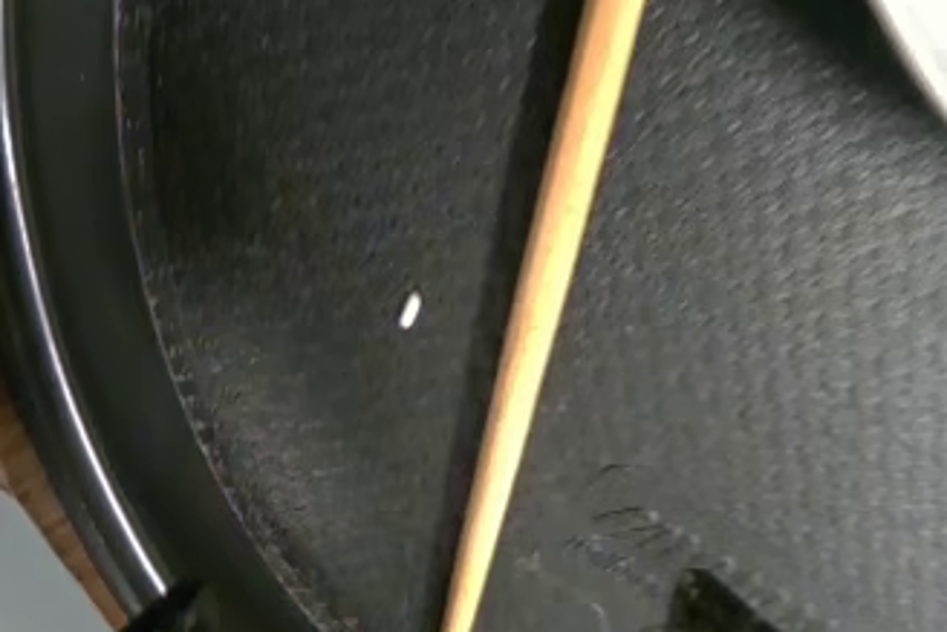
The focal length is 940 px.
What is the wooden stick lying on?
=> A black textured surface.
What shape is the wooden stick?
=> It is long, thin and straight.
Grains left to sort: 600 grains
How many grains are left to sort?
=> There are 600 grains left to sort.
What is the depth gap between the gripper fingertips and the wooden chopstick near (570, 206), along the approach direction only?
=> About 0.066 m.
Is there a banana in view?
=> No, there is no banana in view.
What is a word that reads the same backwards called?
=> It is called a palindrome.
does the gripper's pointing line pass within 0.013 m of the wooden chopstick near (570, 206)
True or false?
=> False.
